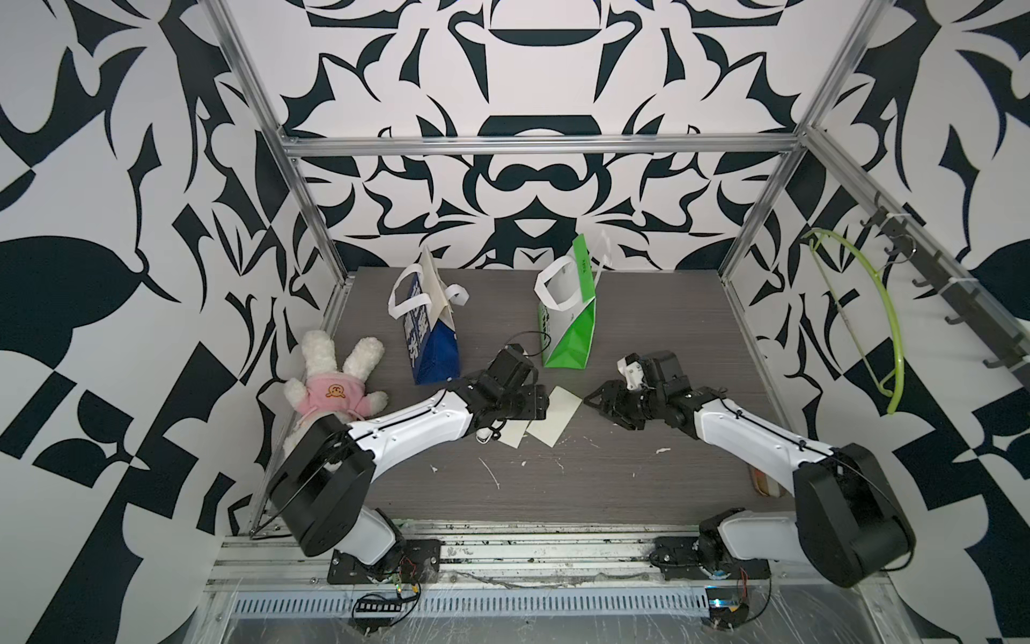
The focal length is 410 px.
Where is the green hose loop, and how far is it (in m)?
(882, 388), 0.710 m
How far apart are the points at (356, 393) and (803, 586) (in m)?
0.953
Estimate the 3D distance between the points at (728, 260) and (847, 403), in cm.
56.9
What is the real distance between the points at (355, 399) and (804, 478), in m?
0.808
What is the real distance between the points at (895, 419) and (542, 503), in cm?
64.0
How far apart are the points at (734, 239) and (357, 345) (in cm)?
107.9
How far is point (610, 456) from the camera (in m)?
0.881
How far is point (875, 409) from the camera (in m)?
0.759
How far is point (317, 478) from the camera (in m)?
0.417
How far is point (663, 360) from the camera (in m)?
0.701
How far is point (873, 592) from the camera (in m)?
0.726
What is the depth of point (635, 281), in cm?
122.6
